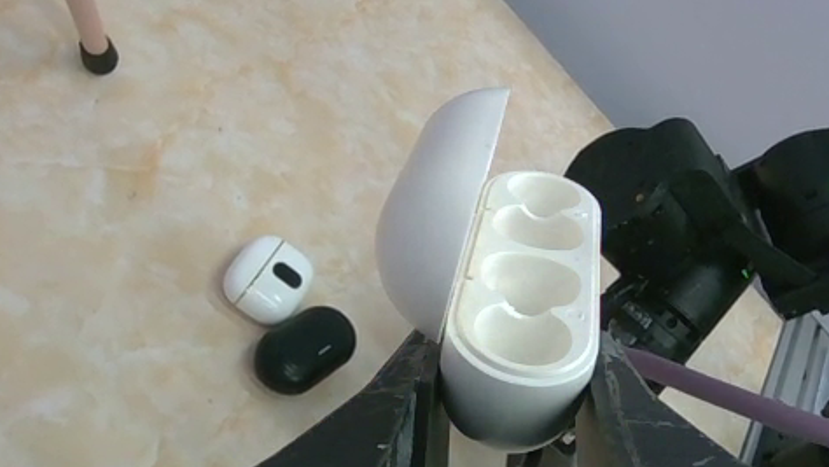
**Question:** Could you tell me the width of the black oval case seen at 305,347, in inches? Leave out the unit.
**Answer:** 1.5

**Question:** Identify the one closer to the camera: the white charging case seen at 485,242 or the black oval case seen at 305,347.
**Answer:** white charging case

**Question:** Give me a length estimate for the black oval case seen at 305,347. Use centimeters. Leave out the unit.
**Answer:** 6.2

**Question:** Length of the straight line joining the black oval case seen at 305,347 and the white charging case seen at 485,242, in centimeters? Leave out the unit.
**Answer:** 32.0

